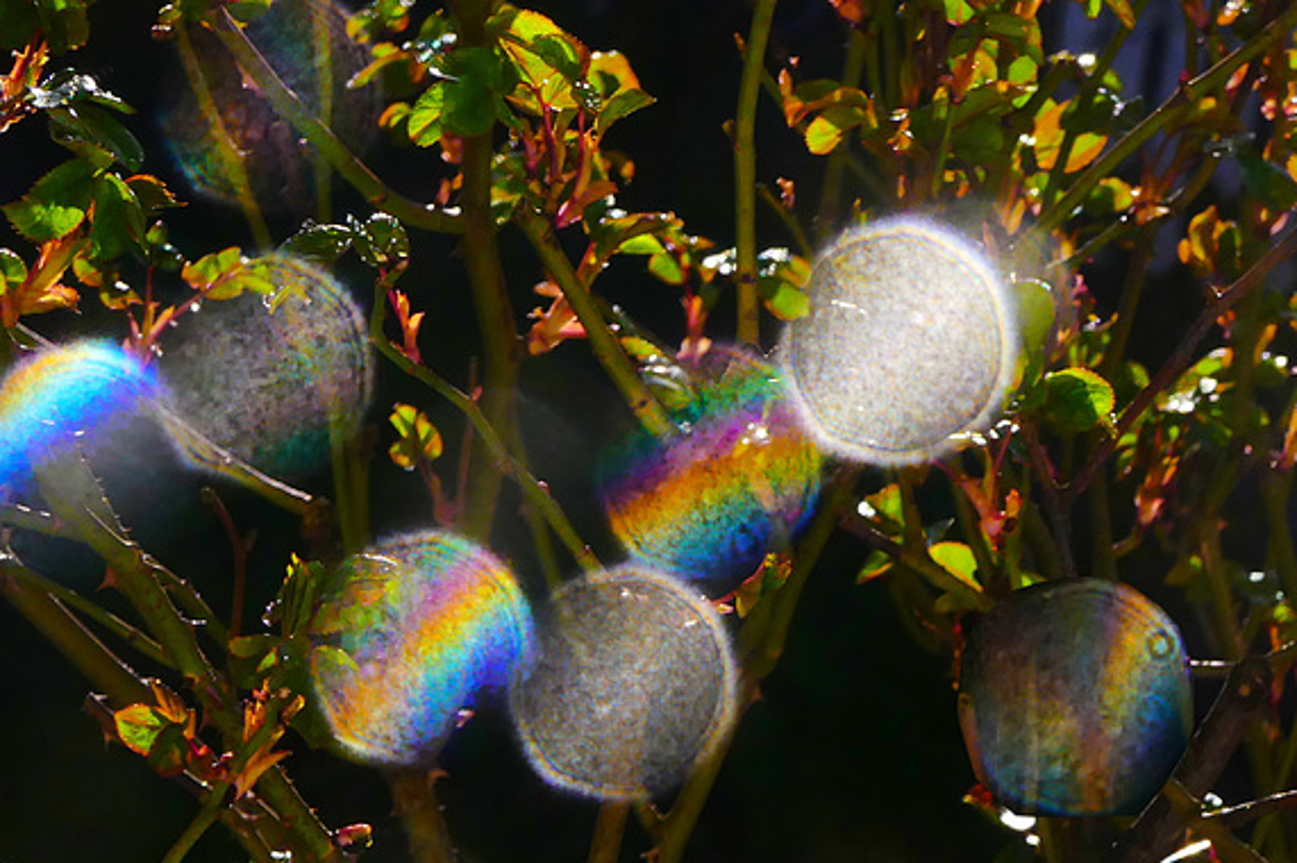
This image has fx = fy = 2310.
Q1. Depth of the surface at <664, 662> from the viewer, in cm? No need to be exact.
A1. ~55 cm

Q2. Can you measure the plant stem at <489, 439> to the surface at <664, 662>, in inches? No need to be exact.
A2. ~3 in

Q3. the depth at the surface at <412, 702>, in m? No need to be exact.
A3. ~0.54 m

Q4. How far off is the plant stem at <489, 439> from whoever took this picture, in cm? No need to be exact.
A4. ~53 cm

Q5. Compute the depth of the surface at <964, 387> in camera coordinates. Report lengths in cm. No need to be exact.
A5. ~50 cm

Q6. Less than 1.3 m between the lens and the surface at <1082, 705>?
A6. Yes

